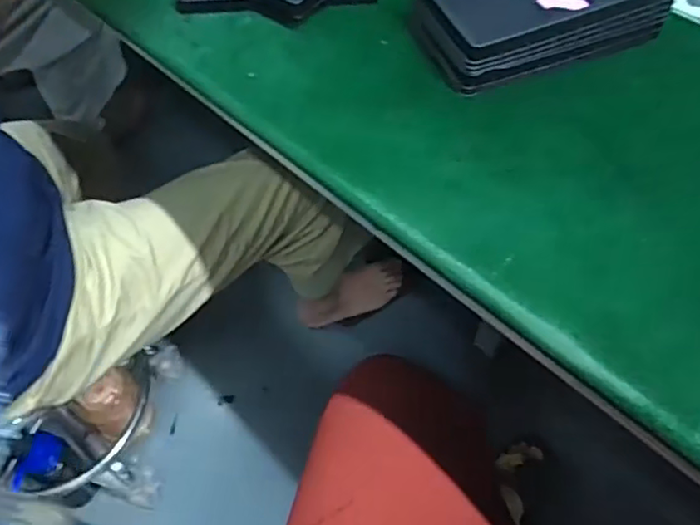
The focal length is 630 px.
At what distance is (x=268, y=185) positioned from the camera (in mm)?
741

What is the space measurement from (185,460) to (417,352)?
0.44 meters

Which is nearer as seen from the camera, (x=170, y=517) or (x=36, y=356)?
(x=36, y=356)

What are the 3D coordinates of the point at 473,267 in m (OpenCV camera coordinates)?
(0.071, 0.003, 0.365)

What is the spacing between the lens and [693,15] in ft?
1.58

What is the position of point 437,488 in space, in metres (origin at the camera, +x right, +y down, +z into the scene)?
(0.070, 0.181, 0.516)

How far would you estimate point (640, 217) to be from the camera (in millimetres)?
371

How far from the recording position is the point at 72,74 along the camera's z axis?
128.6 cm

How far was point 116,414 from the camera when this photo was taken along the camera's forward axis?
95.5 centimetres

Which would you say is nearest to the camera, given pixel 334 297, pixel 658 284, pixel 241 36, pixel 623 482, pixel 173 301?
pixel 658 284

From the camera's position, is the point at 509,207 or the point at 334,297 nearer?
the point at 509,207

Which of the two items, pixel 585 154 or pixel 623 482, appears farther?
pixel 623 482

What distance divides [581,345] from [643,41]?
0.837 feet

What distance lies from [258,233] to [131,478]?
492mm

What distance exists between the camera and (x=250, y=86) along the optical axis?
449mm

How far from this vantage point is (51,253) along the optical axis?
0.62 m

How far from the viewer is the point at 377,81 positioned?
44.5 centimetres

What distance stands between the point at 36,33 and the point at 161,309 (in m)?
0.78

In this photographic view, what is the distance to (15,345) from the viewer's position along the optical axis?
1.898 feet

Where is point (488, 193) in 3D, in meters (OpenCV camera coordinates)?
(0.086, -0.043, 0.393)

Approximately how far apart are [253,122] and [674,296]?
282 millimetres

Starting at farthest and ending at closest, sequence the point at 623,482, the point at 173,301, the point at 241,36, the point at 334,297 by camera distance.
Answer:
the point at 334,297 → the point at 623,482 → the point at 173,301 → the point at 241,36

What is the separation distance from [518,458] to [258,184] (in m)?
0.59
